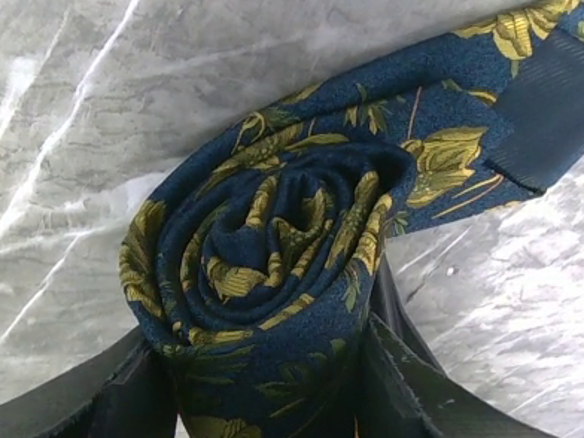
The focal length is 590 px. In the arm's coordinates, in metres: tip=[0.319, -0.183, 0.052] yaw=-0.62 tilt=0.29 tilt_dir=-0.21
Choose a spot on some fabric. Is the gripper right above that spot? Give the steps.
Fabric: pixel (252, 254)
Going straight down, the gripper lands at: (271, 320)
Offset right in the picture ≈ -0.004 m
Offset up in the picture ≈ 0.027 m
Picture right, in the arm's axes = (cos(yaw), sin(yaw)) = (cos(-0.62), sin(-0.62)) = (0.814, -0.581)
Picture up, in the arm's axes = (-sin(yaw), cos(yaw)) = (0.581, 0.814)
Move = offset right * picture right + offset up * picture up = -0.004 * (0.814, -0.581) + 0.027 * (0.581, 0.814) = (0.012, 0.024) m
Target = tip + move = (0.319, -0.183) + (0.012, 0.024) = (0.331, -0.159) m
Length of the move = sqrt(0.012^2 + 0.024^2) = 0.027 m
Lined up (within 0.02 m)? 0.027 >= 0.02, so no
